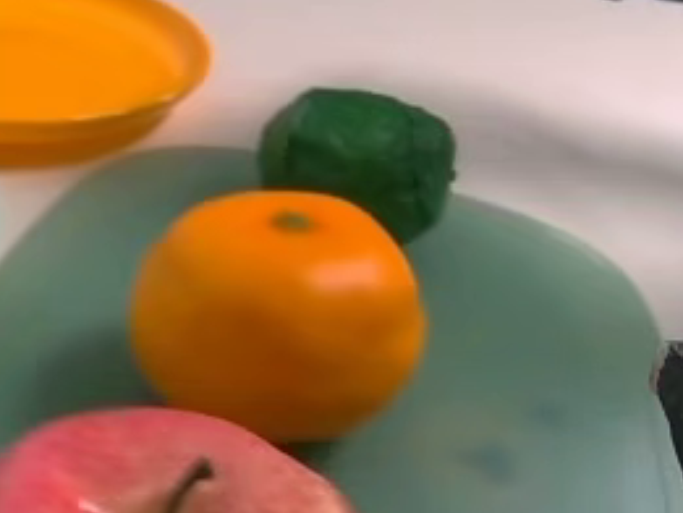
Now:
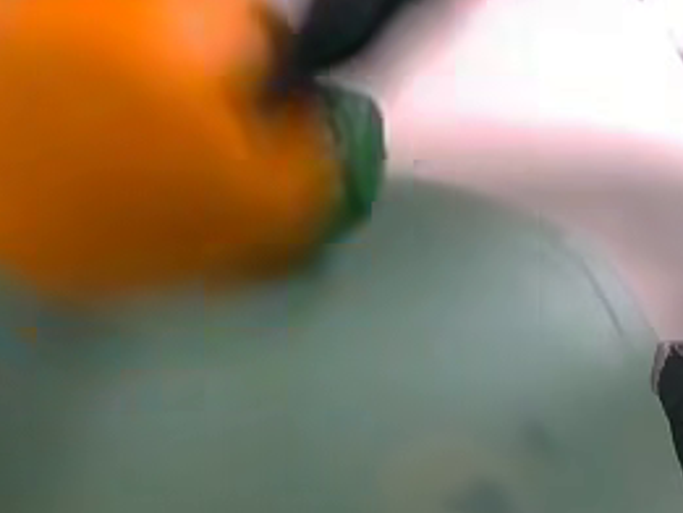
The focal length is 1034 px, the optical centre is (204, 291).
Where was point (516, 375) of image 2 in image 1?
[542, 370]
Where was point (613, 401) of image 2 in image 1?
[622, 402]
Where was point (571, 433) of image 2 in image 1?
[580, 420]
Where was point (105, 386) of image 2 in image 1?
hidden
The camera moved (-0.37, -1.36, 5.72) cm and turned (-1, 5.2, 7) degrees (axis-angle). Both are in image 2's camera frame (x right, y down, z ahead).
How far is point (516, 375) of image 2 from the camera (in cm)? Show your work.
Same point in image 1: (542, 370)
Lens distortion: small
With the camera's turn undone = (542, 370) rotated by (1, -5.2, -7) degrees = (447, 315)
Parallax in x = 447 - 516 = -69 px
Pixels from centre = 447 - 204 = 243 px
Depth = (focal length * move right - pixels from centre * move ahead) / parallax = (1034 * (-0.37) - 243 * 5.72) / (-69) = (-382.58 - 1389.96) / (-69) = -1772.54 / (-69) = 25.7 cm
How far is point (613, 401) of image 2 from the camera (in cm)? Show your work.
Same point in image 1: (622, 402)
Lens distortion: small
With the camera's turn undone = (622, 402) rotated by (1, -5.2, -7) degrees = (525, 336)
Parallax in x = 525 - 613 = -88 px
Pixels from centre = 525 - 204 = 321 px
Depth = (focal length * move right - pixels from centre * move ahead) / parallax = (1034 * (-0.37) - 321 * 5.72) / (-88) = (-382.58 - 1836.12) / (-88) = -2218.7 / (-88) = 25.2 cm
